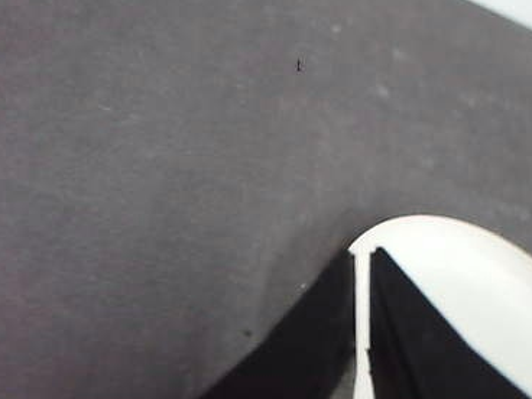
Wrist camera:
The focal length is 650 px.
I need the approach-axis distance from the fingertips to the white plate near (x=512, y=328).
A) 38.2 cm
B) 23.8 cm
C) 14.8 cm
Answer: B)
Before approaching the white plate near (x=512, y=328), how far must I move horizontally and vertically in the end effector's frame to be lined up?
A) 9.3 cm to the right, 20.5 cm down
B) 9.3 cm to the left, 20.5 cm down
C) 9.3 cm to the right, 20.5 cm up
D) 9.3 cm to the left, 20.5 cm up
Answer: A)
